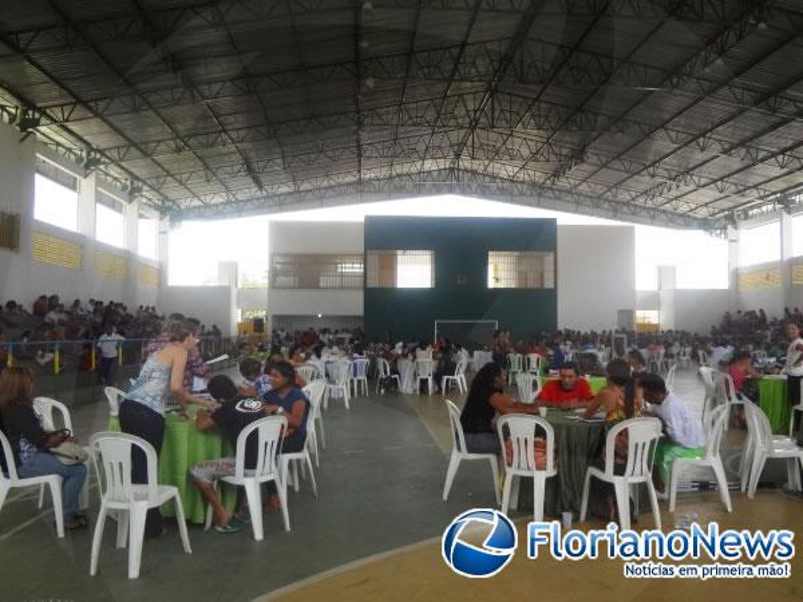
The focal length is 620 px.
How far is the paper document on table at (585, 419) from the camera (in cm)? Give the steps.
Edges: (566, 418), (604, 418)
True size ≈ 24.9 cm
Apparent size = 604 − 566 = 38 px
Distance = focal length × true size / apparent size = 620 × 24.9 / 38 = 406.3 cm
